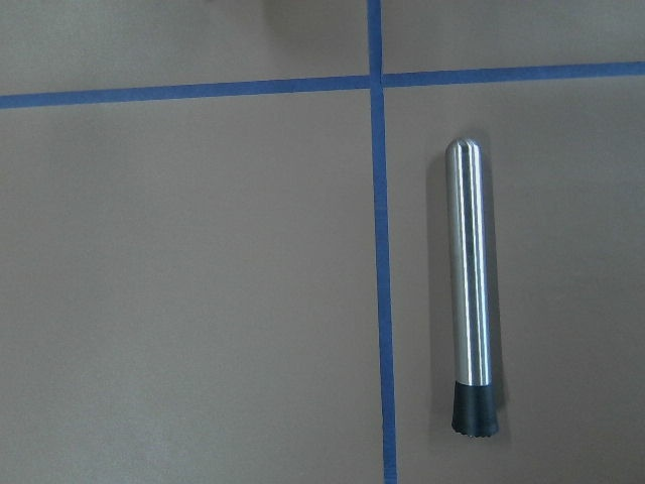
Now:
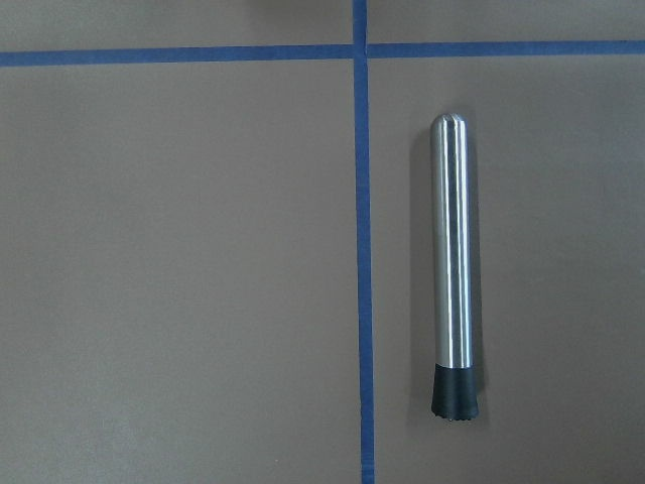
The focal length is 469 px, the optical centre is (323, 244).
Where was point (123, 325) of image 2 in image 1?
[157, 343]
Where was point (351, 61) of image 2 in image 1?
[368, 90]
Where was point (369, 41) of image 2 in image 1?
[385, 72]
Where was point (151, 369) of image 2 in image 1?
[183, 385]
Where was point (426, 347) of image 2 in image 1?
[446, 364]
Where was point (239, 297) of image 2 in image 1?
[264, 317]
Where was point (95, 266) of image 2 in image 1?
[131, 288]
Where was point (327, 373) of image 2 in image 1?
[349, 389]
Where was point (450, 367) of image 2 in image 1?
[470, 384]
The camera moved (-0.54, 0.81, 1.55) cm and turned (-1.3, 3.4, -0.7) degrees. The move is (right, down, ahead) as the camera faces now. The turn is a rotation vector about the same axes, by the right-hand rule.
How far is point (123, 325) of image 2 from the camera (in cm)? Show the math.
Match in image 1: (157, 343)
Lens distortion: small
Without the rotation = (157, 343) rotated by (1.3, -3.4, 0.7) degrees = (125, 332)
Shift in y = 332 - 325 = 7 px, too small to triangulate
Estimated depth ~ 33.8 cm
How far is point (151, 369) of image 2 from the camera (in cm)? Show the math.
Match in image 1: (183, 385)
Lens distortion: small
Without the rotation = (183, 385) rotated by (1.3, -3.4, 0.7) degrees = (151, 374)
Shift in y = 374 - 369 = 5 px, too small to triangulate
Estimated depth ~ 34.0 cm
